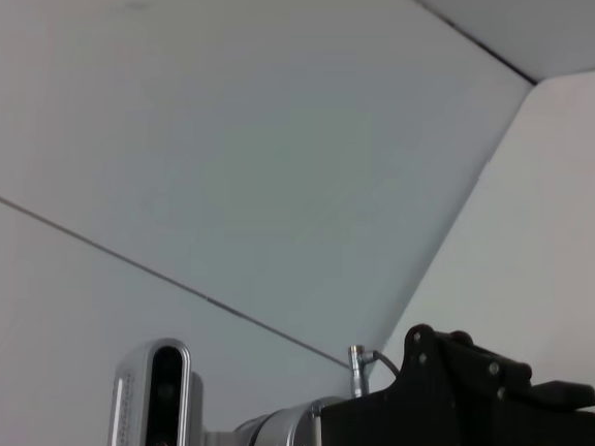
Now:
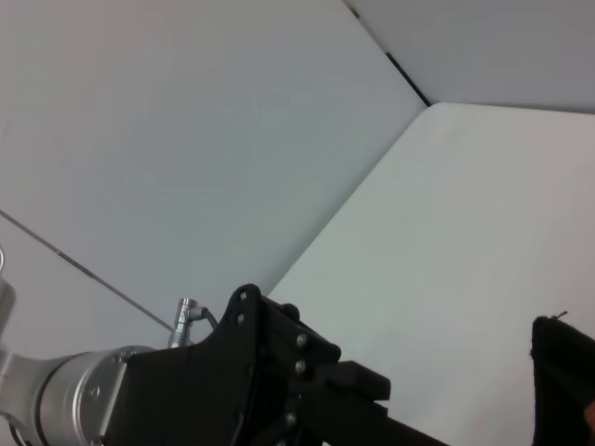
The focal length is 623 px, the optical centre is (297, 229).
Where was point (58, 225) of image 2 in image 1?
[203, 275]
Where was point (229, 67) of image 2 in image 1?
[326, 98]
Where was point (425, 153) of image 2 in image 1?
[539, 133]
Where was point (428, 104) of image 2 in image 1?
[534, 83]
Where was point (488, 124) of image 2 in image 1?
out of view
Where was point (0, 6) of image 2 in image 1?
[120, 95]
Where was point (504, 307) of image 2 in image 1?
out of view
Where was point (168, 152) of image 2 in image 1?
[286, 189]
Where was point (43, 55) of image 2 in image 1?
[163, 128]
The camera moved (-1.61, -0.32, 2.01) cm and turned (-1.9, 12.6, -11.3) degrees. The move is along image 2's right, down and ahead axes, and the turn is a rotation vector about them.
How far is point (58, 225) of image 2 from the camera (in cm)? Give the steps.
In image 1: (203, 275)
Lens distortion: small
With the camera's turn undone = (203, 275) rotated by (1.9, -12.6, 11.3) degrees = (51, 222)
Disparity in x = 51 - 58 = -7 px, too small to triangulate
Depth by eye ≈ 62.9 cm
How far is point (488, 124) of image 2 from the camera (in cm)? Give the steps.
In image 1: out of view, so can't triangulate
Depth by eye ≈ 64.1 cm
